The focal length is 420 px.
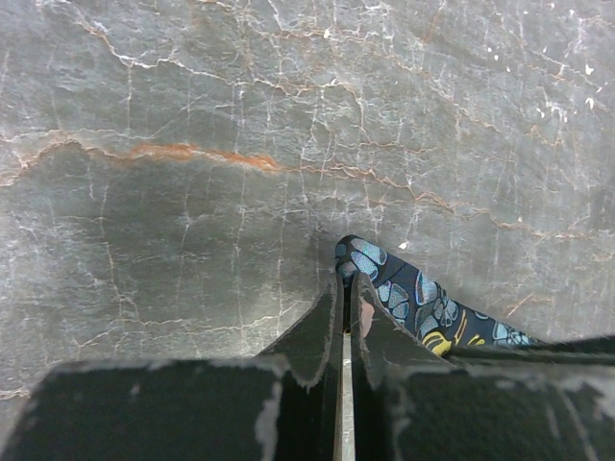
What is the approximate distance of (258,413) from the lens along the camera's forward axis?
1.28 inches

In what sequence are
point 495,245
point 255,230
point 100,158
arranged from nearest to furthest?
point 100,158
point 255,230
point 495,245

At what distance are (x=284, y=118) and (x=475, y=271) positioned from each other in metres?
0.148

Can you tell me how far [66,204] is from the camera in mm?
139

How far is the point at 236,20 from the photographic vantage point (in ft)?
0.530

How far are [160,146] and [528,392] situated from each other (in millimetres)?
145

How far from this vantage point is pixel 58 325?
14.1 cm

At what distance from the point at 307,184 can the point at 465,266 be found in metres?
0.117

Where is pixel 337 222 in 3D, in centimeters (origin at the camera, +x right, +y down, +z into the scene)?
(1.4, -0.4, 19.0)

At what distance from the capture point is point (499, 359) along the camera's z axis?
15.2cm

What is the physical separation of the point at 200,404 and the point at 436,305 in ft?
0.566

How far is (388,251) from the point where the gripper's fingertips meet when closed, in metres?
0.065

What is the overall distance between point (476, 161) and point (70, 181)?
0.201m

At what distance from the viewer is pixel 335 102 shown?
186 mm

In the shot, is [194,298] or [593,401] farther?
[194,298]

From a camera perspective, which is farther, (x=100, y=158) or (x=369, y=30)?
(x=369, y=30)

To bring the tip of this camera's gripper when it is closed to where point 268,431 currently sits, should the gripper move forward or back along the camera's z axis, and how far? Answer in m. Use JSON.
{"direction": "back", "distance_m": 0.115}

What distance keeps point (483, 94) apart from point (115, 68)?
19.2cm

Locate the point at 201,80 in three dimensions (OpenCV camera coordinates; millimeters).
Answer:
(-38, -55, 157)

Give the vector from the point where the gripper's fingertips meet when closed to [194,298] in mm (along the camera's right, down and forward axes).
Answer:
(-57, 6, 13)

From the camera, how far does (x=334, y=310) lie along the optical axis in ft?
0.349

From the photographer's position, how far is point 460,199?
9.13 inches

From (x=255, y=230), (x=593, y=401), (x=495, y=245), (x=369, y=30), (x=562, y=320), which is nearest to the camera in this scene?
(x=593, y=401)

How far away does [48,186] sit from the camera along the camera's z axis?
0.449ft

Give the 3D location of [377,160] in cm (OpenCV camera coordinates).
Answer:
(3.4, -3.4, 19.9)

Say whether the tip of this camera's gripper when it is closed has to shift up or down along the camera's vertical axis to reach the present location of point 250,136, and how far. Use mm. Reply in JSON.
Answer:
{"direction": "up", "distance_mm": 56}

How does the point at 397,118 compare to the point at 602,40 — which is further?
the point at 602,40
